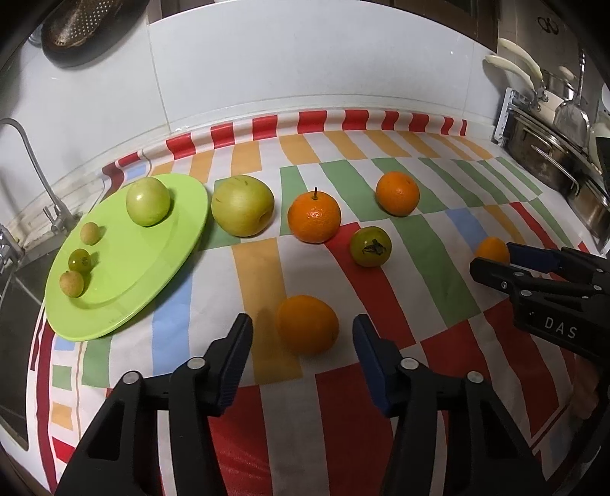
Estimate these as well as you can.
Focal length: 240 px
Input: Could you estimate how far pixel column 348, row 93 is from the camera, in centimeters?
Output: 31.4cm
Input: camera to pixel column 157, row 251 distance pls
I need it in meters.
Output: 0.179m
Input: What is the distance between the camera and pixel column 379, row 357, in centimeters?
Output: 8.0cm
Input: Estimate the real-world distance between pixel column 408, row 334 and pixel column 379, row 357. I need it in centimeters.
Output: 6.4cm
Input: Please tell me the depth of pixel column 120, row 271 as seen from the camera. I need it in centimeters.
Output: 16.7cm
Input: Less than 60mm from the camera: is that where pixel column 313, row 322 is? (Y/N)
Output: N
